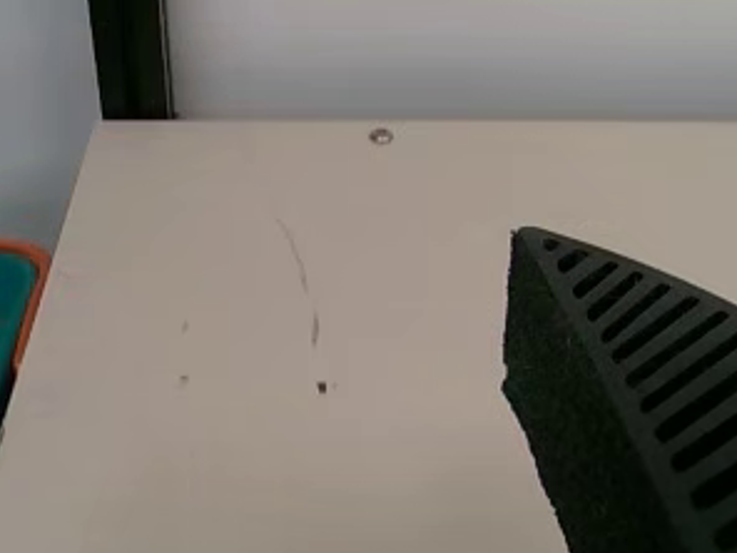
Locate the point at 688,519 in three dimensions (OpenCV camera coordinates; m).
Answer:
(0.027, 0.021, 0.085)

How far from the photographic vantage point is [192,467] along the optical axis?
1.226ft

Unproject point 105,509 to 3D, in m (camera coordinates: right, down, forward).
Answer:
(-0.097, 0.086, 0.356)

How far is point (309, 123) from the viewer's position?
1.877 ft

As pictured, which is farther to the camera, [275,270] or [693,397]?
[275,270]

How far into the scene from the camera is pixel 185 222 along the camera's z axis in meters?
0.49

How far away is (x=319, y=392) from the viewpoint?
0.41 meters

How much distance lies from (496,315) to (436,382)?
0.176 feet

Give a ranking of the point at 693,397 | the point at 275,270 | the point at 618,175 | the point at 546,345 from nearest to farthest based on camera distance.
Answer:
1. the point at 693,397
2. the point at 546,345
3. the point at 275,270
4. the point at 618,175

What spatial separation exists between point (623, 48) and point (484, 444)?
327 mm

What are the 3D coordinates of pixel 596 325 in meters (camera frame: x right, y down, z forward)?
(0.025, 0.005, 0.110)

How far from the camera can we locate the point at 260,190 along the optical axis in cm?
51.6

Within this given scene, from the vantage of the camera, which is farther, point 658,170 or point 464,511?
point 658,170

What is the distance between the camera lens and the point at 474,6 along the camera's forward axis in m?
0.59

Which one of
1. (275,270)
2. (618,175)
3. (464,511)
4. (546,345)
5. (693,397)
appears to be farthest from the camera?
(618,175)

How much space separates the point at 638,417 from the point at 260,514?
11.05 inches

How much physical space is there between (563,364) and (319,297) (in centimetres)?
34.1

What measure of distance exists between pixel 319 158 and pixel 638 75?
22.5 cm

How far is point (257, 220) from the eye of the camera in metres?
0.49

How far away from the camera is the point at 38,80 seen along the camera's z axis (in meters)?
0.60

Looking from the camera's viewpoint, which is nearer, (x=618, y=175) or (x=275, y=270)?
(x=275, y=270)

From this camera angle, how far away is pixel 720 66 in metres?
0.63

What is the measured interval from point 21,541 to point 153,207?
0.20 meters
